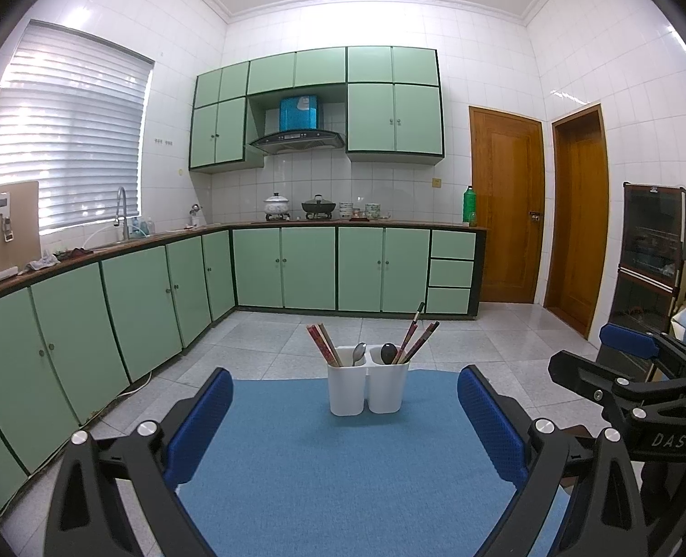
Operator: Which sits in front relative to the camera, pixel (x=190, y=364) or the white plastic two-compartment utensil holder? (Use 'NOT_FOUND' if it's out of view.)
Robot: The white plastic two-compartment utensil holder
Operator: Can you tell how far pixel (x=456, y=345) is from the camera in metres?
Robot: About 1.76 m
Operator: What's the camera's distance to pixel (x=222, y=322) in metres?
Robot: About 2.12 m
